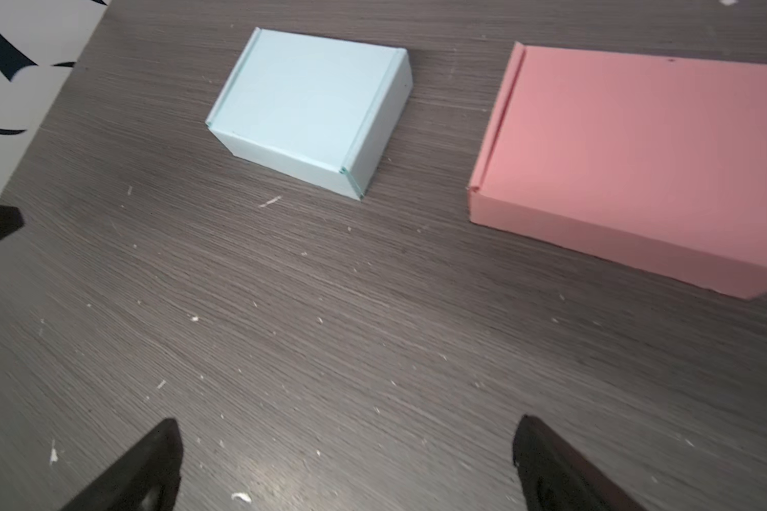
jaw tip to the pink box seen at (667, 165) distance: 20.1 cm
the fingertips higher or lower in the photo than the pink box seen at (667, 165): lower
